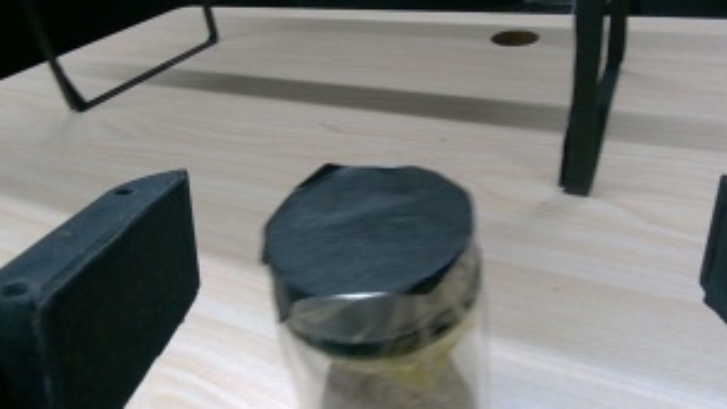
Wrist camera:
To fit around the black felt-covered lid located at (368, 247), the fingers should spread 51mm.
